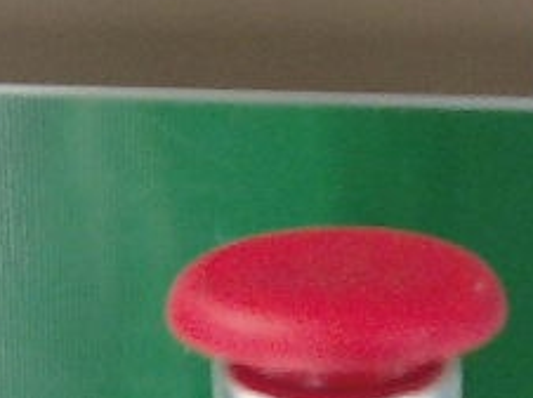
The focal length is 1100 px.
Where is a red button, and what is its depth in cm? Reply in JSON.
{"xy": [317, 312], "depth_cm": 13.2}
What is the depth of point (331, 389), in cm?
13.3
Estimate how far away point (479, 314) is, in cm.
13.5
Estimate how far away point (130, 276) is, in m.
0.202
